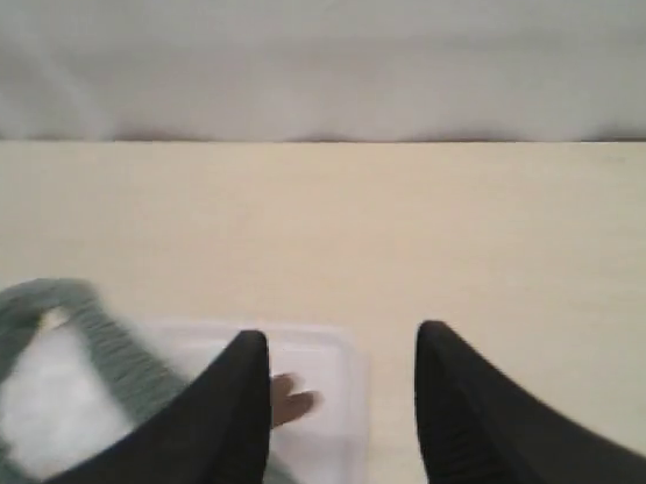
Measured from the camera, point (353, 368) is 462 mm away.
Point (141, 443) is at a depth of 74 mm.
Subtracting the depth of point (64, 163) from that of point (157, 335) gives -132 mm.
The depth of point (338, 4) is 465 mm.
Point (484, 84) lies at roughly 521 mm from the camera.
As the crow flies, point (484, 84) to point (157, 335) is 368 mm.
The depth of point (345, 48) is 502 mm.
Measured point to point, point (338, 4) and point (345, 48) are 44 mm apart.
